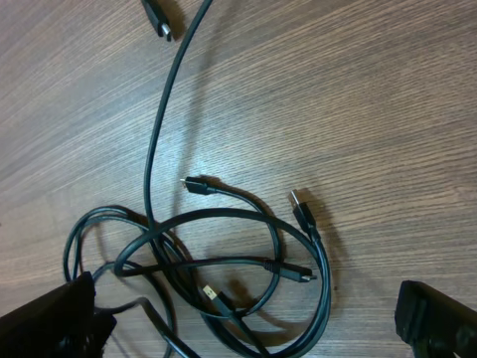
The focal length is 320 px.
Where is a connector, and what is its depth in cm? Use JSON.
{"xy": [197, 185], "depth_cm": 27.5}
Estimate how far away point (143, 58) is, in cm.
29.6
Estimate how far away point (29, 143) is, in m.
0.385
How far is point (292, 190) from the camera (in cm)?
24.6
